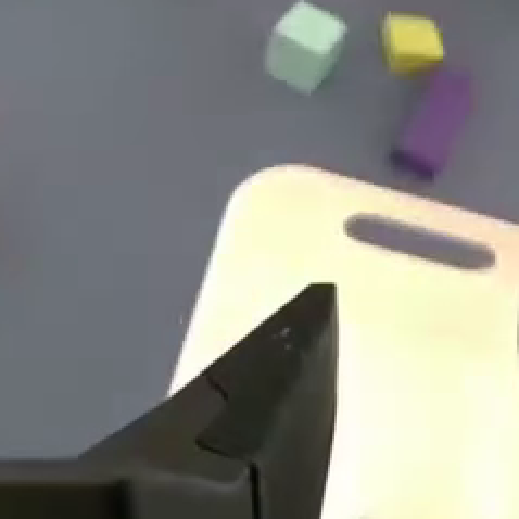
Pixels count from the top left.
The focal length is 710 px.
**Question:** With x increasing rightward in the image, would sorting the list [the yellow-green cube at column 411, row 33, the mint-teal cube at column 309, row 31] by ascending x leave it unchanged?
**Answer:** No

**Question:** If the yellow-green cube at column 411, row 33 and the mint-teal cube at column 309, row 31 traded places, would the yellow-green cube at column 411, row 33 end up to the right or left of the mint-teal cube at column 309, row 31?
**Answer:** Left

